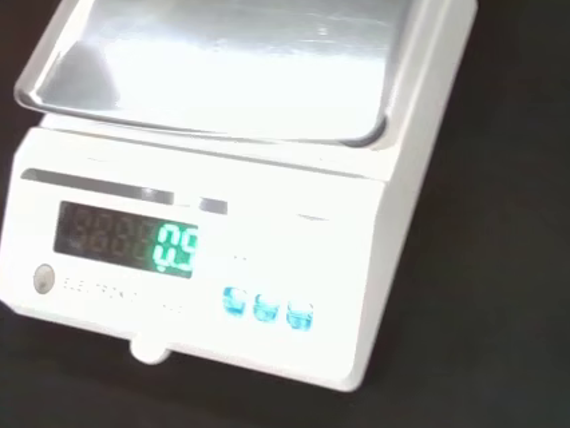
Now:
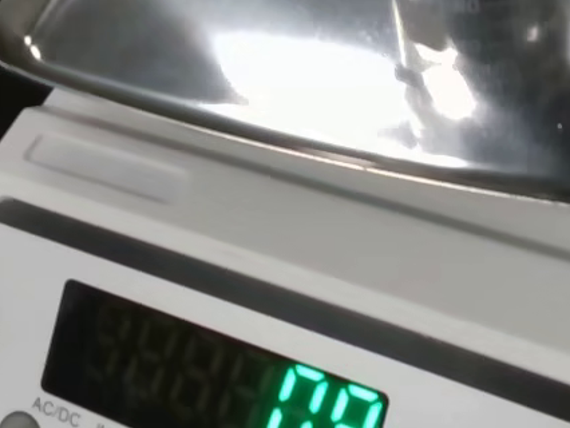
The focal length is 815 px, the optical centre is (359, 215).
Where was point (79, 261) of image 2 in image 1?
[65, 191]
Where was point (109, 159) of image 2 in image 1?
[74, 145]
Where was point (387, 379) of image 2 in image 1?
[200, 220]
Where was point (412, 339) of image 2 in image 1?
[209, 203]
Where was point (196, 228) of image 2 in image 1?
[116, 170]
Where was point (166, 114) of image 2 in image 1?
[98, 121]
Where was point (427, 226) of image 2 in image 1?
[215, 158]
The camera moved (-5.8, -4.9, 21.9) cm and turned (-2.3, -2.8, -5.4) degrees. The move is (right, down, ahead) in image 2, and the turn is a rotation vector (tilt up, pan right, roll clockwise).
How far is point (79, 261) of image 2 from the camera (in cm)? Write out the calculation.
Same point in image 1: (65, 191)
Lens distortion: small
Without the rotation = (65, 191) rotated by (2.3, 2.8, 5.4) degrees = (114, 134)
Disparity in y = 134 - 261 = -127 px
Pixels from centre = 134 - 215 = -81 px
Depth = (focal length * move down - pixels from centre * move ahead) / disparity = (815 * (-4.9) - (-81) * 21.9) / (-127) = (-3993.5 - (-1773.9)) / (-127) = -2219.6 / (-127) = 17.5 cm
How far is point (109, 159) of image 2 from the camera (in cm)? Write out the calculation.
Same point in image 1: (74, 145)
Lens distortion: small
Without the rotation = (74, 145) rotated by (2.3, 2.8, 5.4) degrees = (126, 89)
Disparity in y = 89 - 159 = -70 px
Pixels from centre = 89 - 215 = -126 px
Depth = (focal length * move down - pixels from centre * move ahead) / disparity = (815 * (-4.9) - (-126) * 21.9) / (-70) = (-3993.5 - (-2759.4)) / (-70) = -1234.1 / (-70) = 17.6 cm
